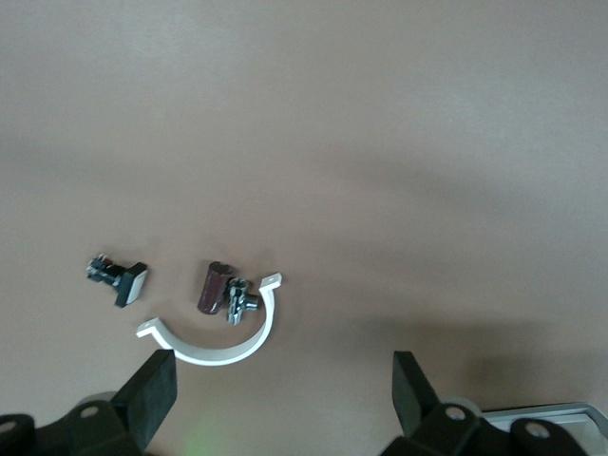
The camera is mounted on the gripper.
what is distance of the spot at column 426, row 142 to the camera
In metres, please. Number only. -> 0.419
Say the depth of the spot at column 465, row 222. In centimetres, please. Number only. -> 45.6
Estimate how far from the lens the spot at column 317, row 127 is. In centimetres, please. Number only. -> 40.8
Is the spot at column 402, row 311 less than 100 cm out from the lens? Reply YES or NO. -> YES.
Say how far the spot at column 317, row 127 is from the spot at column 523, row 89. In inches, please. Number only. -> 9.1
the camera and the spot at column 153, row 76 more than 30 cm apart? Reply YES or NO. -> YES.
